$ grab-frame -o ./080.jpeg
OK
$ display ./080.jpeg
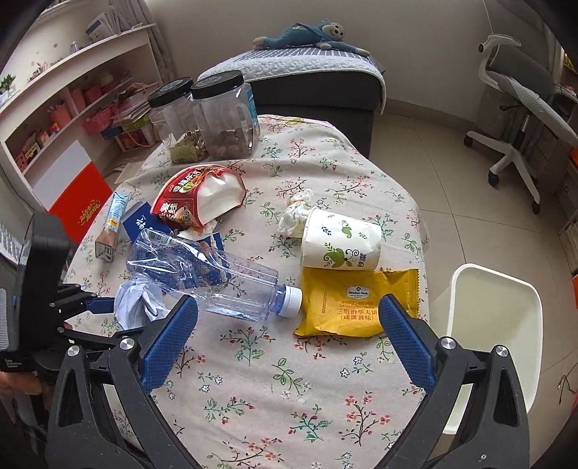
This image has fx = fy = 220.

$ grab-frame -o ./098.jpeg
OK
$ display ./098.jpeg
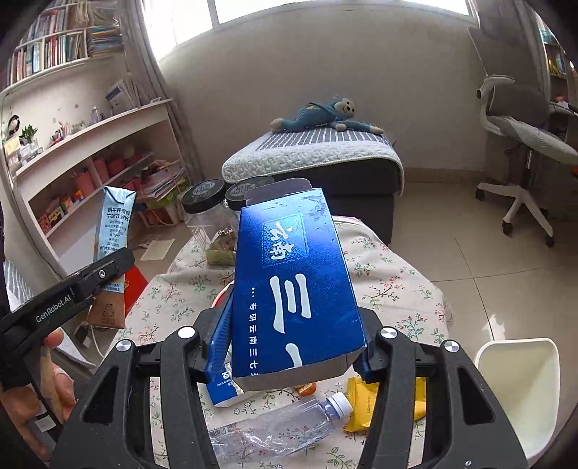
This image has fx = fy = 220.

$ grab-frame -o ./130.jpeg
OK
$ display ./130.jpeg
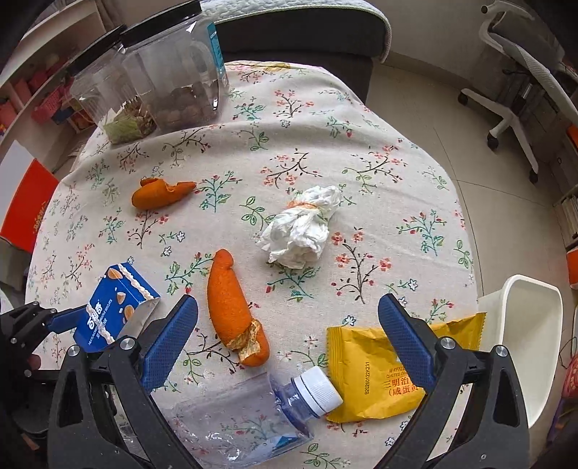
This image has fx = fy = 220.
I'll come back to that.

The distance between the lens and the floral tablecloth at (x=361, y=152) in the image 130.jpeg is two hundred thirteen millimetres.
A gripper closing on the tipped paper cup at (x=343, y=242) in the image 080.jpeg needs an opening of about eighty millimetres.
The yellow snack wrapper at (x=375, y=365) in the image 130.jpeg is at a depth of one hundred twenty-seven millimetres.
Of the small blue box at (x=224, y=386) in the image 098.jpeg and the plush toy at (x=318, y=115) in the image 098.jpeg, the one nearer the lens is the small blue box.
